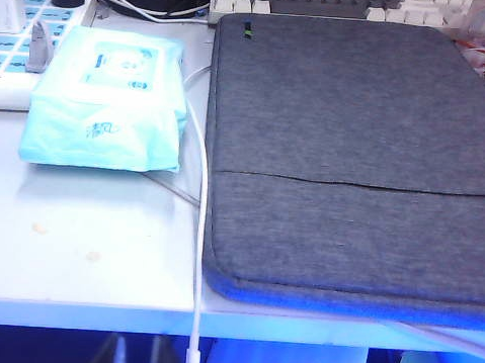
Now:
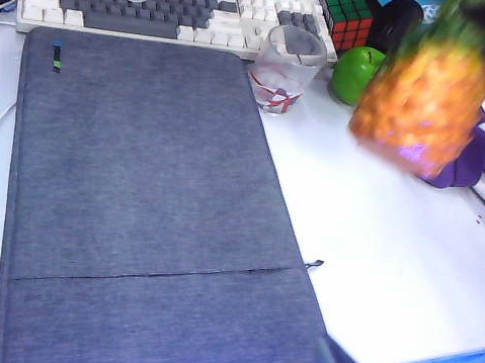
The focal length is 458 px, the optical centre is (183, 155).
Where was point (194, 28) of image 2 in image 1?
[385, 9]
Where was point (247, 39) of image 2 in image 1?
[446, 17]
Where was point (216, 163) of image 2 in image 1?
[432, 107]
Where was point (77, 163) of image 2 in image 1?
[274, 97]
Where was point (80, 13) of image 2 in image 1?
[267, 2]
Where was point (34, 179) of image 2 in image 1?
[233, 105]
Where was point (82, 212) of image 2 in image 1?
[284, 131]
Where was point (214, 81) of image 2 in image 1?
[415, 46]
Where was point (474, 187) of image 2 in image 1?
out of view
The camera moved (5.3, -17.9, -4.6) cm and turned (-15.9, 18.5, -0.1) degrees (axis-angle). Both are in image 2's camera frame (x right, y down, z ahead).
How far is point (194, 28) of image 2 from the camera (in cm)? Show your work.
In image 1: (385, 9)
Lens distortion: small
Corrected for the turn = (385, 9) rotated by (15.9, -18.5, 0.1) degrees = (240, -128)
Shift in y = -128 - 28 = -156 px
Pixels from centre = -128 - 155 = -283 px
Depth = (focal length * move down - pixels from centre * move ahead) / shift = (458 * (-17.9) - (-283) * (-4.6)) / (-156) = (-8198.2 - 1301.8) / (-156) = -9500 / (-156) = 60.9 cm
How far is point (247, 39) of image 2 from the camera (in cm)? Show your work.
In image 1: (446, 17)
Lens distortion: small
Corrected for the turn = (446, 17) rotated by (15.9, -18.5, 0.1) degrees = (294, -110)
Shift in y = -110 - 39 = -149 px
Pixels from centre = -110 - 155 = -265 px
Depth = (focal length * move down - pixels from centre * move ahead) / shift = (458 * (-17.9) - (-265) * (-4.6)) / (-149) = (-8198.2 - 1219) / (-149) = -9417.2 / (-149) = 63.2 cm
